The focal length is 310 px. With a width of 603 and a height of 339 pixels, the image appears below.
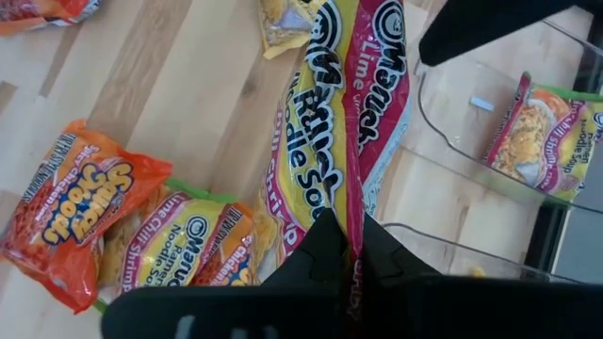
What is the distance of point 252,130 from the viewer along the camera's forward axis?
34.0 centimetres

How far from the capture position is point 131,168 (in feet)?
0.879

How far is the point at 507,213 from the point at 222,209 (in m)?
0.350

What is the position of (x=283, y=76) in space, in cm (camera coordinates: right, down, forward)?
(-2.6, -10.9, 34.9)

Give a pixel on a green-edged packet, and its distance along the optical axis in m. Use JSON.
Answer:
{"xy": [545, 141], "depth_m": 0.346}

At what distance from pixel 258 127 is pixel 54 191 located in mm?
196

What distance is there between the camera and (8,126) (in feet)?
0.972

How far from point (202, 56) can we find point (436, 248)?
35.3 cm

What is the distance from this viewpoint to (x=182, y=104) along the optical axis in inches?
12.93

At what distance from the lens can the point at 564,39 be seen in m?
0.407

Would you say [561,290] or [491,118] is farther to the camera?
[491,118]

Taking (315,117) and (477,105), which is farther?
(477,105)

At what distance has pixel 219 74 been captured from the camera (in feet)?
1.105

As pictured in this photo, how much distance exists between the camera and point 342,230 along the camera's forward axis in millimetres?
89

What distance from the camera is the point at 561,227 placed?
37.6 cm

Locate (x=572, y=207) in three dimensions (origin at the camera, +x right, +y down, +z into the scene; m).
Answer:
(0.333, 0.045, 0.374)

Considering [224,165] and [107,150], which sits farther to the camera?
[224,165]

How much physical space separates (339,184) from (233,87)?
28.0 cm
